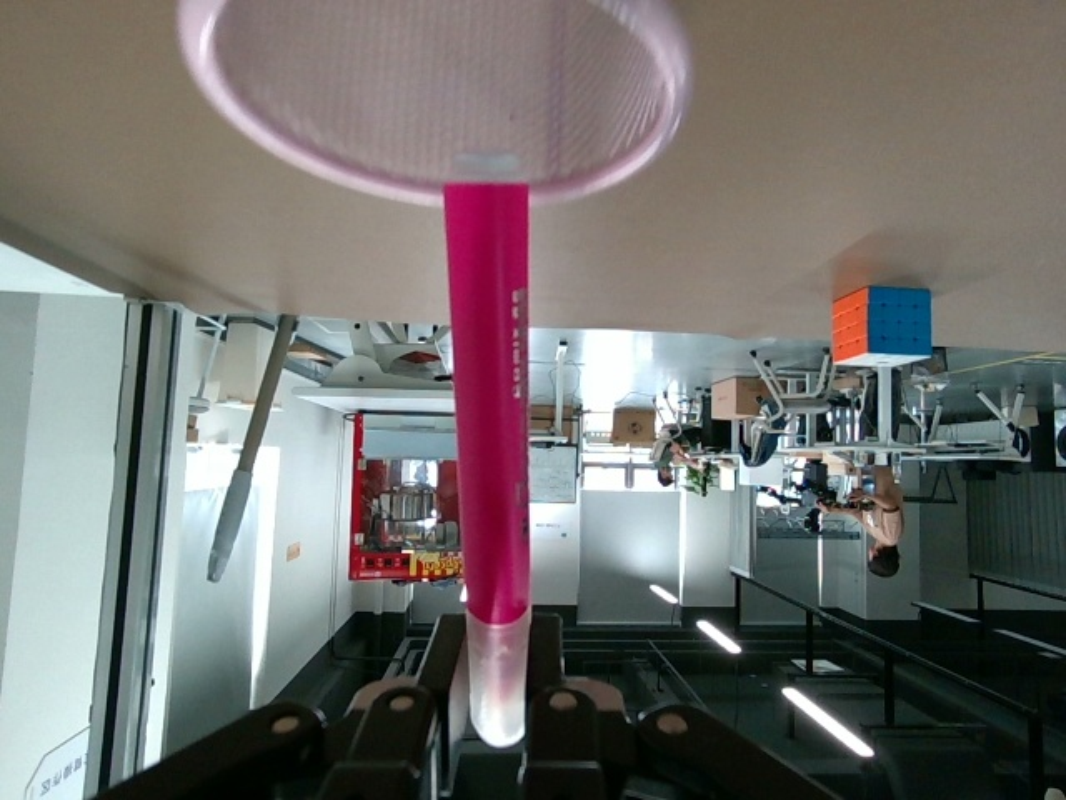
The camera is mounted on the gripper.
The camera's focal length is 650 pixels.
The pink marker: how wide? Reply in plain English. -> roughly 0.013 m
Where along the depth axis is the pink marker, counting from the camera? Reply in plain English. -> 0.114 m.
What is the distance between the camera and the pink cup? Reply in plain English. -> Approximately 0.122 m.
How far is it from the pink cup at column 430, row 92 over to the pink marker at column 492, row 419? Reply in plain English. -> About 0.064 m.
